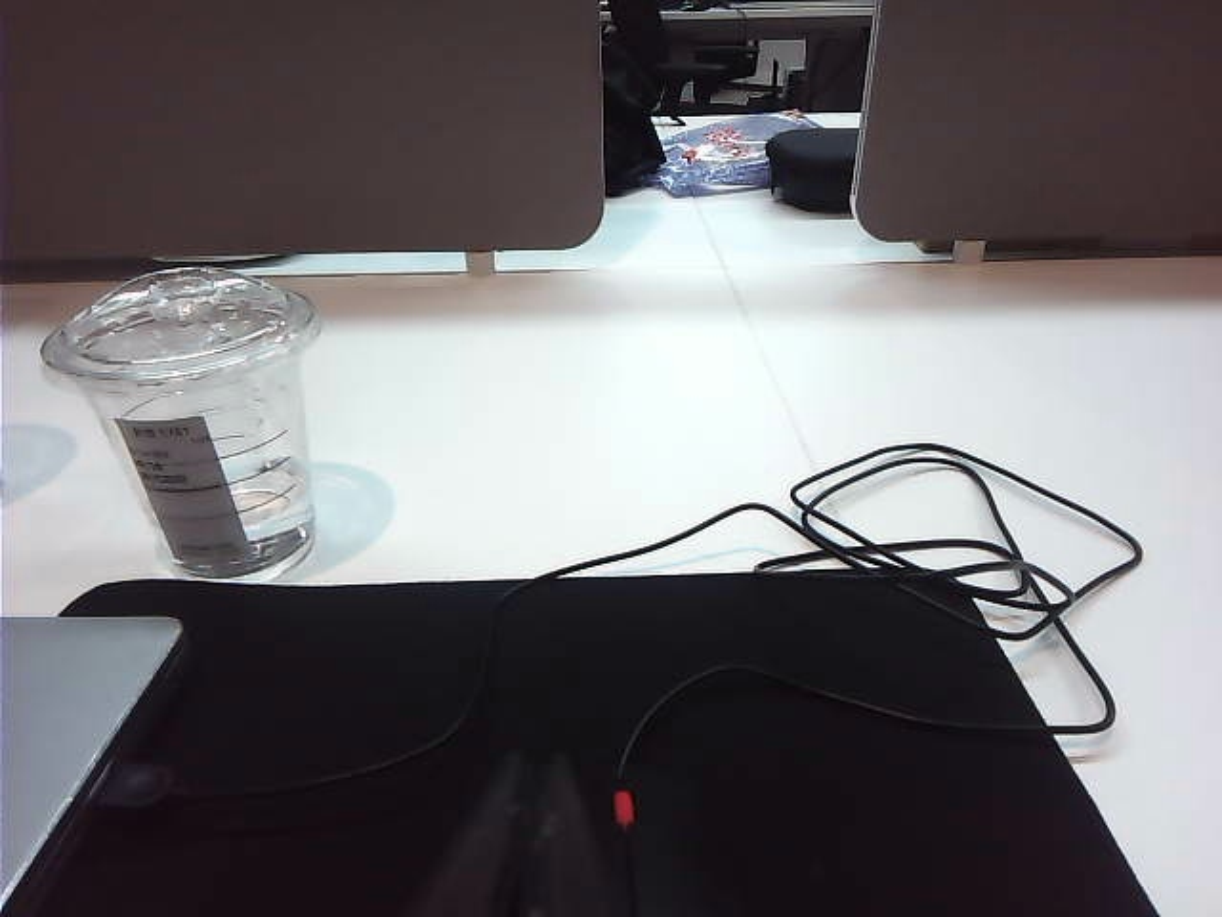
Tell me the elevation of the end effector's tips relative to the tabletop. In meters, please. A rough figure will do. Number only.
0.15

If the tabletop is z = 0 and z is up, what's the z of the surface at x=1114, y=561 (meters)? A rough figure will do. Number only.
0.00

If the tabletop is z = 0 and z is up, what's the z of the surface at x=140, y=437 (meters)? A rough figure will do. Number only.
0.08

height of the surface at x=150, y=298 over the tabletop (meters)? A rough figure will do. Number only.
0.11

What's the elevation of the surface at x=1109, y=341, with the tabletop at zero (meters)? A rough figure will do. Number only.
0.00

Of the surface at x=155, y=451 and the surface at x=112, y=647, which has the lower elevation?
surface at x=112, y=647

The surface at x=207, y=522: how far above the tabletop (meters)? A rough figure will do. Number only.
0.04

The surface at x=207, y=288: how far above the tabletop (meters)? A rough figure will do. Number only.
0.11

